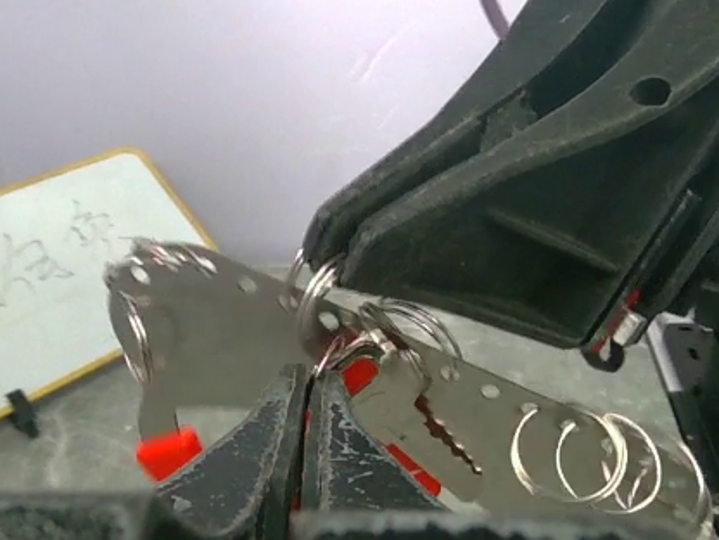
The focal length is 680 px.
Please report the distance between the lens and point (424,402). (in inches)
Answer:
6.5in
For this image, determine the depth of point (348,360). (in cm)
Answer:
15.4cm
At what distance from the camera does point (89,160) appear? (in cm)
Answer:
70.8cm
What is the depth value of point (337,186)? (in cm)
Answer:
77.9cm
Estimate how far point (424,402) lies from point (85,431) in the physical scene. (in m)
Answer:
0.470m
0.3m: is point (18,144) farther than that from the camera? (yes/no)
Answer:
yes
